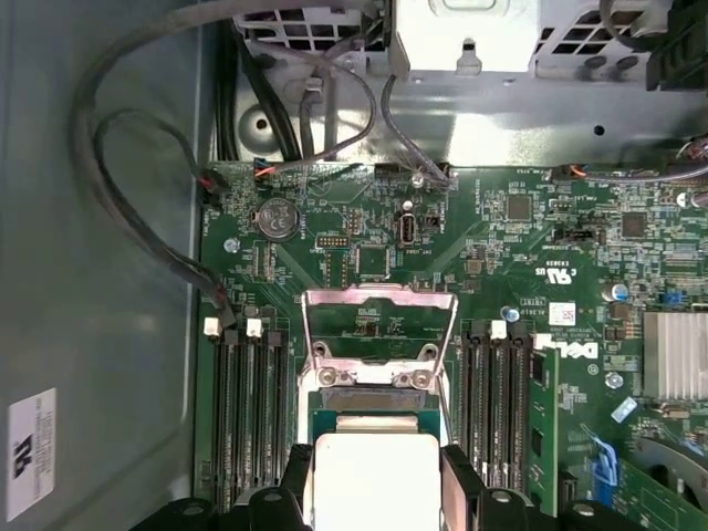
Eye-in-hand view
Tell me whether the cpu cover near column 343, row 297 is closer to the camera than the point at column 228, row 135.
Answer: Yes
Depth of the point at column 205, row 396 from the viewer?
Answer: 221 millimeters
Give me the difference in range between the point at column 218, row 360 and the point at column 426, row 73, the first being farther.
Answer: 73 millimeters
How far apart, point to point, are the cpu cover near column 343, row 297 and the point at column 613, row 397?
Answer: 152 millimeters
